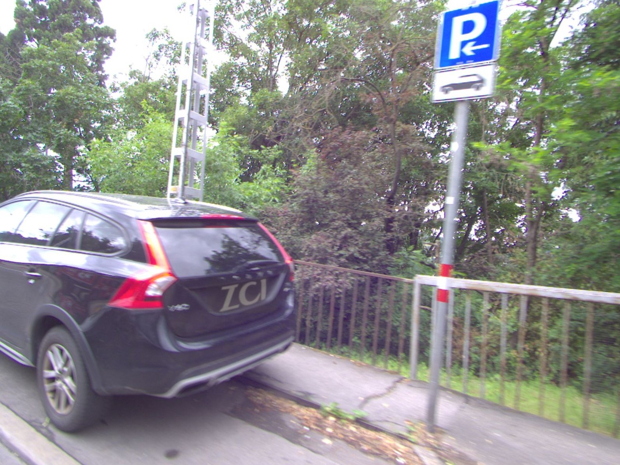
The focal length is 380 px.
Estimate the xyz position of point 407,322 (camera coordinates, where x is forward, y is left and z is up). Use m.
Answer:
(6.64, -1.70, -1.52)

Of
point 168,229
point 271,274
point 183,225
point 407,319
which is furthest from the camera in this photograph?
point 407,319

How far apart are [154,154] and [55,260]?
804 centimetres

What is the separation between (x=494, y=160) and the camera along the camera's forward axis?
4820 mm

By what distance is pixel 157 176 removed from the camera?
978cm

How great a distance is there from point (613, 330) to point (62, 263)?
29.4 feet

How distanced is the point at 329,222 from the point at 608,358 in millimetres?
4881

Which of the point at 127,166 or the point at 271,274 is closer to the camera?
the point at 271,274

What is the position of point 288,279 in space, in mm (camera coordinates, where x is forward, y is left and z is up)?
(3292, 181, -392)

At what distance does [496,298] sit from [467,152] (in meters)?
7.41

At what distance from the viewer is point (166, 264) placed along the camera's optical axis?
2.35m

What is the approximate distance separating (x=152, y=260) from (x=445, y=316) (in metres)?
6.52

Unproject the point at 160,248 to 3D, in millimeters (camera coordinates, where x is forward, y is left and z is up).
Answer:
(2431, 948, -99)

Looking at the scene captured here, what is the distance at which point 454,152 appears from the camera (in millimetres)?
2784

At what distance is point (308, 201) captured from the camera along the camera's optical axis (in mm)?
7750

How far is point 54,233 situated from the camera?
282 cm

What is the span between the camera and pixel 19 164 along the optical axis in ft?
44.6

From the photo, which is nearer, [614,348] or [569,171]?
[569,171]

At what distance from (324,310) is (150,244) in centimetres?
565

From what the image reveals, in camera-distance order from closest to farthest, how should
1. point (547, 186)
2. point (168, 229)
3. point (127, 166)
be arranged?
point (168, 229) < point (547, 186) < point (127, 166)

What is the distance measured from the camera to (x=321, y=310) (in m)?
7.69

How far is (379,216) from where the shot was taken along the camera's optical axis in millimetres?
8289

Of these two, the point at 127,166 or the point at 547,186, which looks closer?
the point at 547,186
